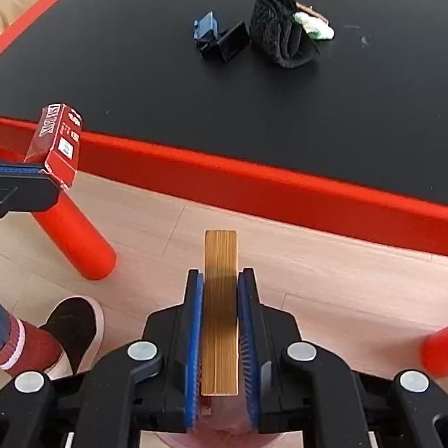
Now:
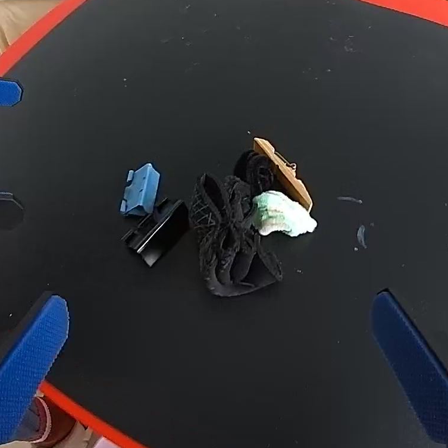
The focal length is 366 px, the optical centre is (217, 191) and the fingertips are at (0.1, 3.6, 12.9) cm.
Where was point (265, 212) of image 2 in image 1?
[300, 20]
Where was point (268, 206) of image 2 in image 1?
[301, 18]
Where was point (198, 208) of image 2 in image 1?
[260, 10]
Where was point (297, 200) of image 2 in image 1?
[318, 18]
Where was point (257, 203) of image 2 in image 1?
[293, 16]
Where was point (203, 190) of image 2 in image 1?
out of view
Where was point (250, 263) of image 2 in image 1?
[299, 40]
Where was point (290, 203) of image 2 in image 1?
[314, 19]
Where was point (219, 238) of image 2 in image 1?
[276, 27]
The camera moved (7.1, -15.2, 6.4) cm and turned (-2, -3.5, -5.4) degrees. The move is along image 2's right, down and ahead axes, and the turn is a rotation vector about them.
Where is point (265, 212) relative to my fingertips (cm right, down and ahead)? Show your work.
In image 1: (300, 20)
Lens distortion: too large to triangulate
Depth ≈ 19.9 cm
Right of the camera = (x − centre x) × depth / focal length = (265 − 217) × 19.9 / 366 = 2.6 cm
Down from the camera = (y − centre y) × depth / focal length = (212 − 191) × 19.9 / 366 = 1.1 cm
From the fingertips = (right, down, depth) − fingertips = (2.6, 1.1, 19.9) − (0.1, 3.6, 12.9) = (2.5, -2.5, 7.0) cm
Is that point where the fingertips would close? no
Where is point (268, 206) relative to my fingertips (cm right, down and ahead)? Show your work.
In image 1: (301, 18)
Lens distortion: too large to triangulate
Depth ≈ 19.9 cm
Right of the camera = (x − centre x) × depth / focal length = (268 − 217) × 19.9 / 366 = 2.8 cm
Down from the camera = (y − centre y) × depth / focal length = (206 − 191) × 19.9 / 366 = 0.8 cm
From the fingertips = (right, down, depth) − fingertips = (2.8, 0.8, 19.9) − (0.1, 3.6, 12.9) = (2.7, -2.8, 7.0) cm
Is that point where the fingertips would close? no
